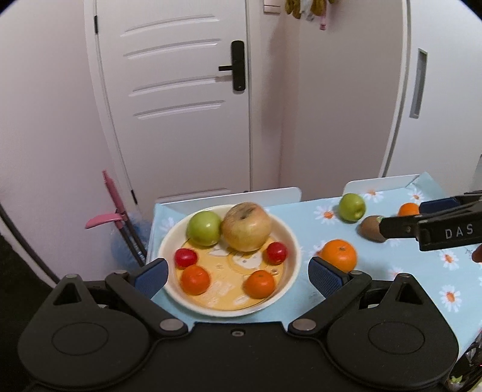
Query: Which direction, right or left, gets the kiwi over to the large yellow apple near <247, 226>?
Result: left
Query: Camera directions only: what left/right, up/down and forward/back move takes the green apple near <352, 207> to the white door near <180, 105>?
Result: left: 50.5 cm, up: 53.6 cm and forward: 69.3 cm
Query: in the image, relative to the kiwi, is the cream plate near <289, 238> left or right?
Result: left
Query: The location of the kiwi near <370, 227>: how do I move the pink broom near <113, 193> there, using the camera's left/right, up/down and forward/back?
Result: right: 50.8 cm, down: 6.8 cm and back: 10.8 cm
